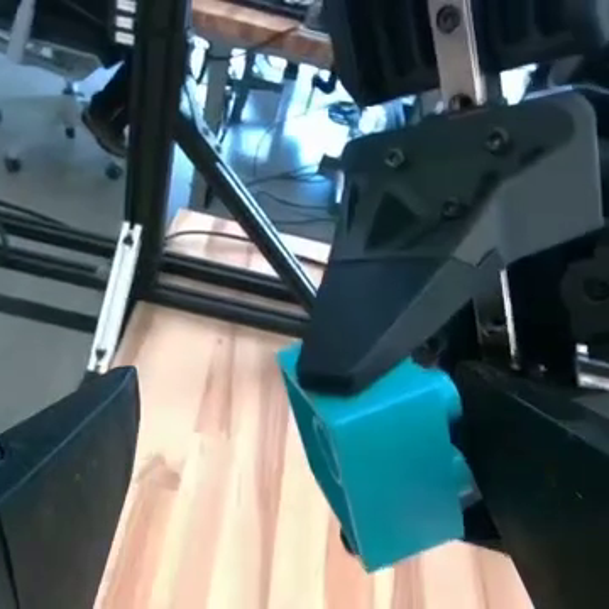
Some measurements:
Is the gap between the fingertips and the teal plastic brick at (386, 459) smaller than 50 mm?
yep

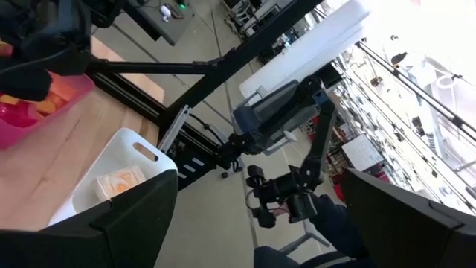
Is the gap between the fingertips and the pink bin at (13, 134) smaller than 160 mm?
nope

